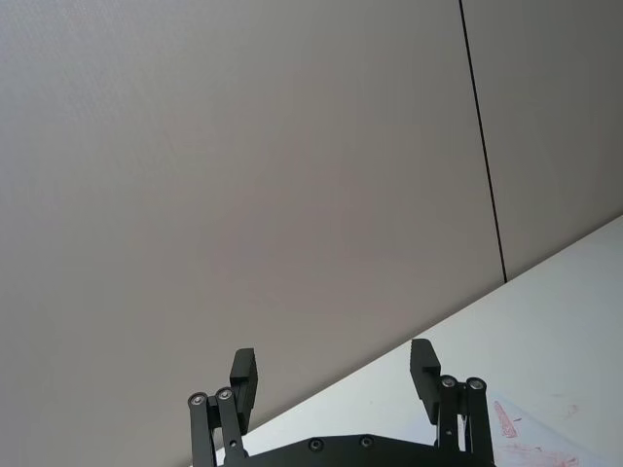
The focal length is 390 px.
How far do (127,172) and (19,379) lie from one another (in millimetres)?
191

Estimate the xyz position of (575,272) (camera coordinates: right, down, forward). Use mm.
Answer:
(351, 60, 507)

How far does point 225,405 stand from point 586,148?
0.634 m

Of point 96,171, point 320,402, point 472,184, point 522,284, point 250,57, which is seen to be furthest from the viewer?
point 522,284

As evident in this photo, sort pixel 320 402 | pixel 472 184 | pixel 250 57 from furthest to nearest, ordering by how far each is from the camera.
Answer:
pixel 472 184
pixel 320 402
pixel 250 57

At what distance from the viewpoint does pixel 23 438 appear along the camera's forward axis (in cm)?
31.9

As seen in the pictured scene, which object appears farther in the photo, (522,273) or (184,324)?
(522,273)

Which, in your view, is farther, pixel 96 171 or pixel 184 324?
pixel 184 324

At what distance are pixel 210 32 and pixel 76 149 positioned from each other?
0.492ft

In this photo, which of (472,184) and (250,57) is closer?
(250,57)

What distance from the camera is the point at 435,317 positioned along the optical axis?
19.41 inches

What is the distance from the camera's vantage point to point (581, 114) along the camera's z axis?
0.549m

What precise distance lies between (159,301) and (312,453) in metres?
0.268

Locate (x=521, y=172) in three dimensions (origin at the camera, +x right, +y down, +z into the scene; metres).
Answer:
(0.283, -0.075, 0.517)

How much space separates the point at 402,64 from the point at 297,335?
12.43 inches

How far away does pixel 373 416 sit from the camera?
0.373m

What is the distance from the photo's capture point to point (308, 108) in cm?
38.1

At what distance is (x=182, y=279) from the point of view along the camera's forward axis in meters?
0.355

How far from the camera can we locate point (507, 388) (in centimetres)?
36.0

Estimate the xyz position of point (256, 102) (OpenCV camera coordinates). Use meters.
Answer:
(-0.053, -0.117, 0.359)

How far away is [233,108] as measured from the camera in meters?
0.351

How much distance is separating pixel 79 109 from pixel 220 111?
0.112m

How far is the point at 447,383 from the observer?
0.156 meters
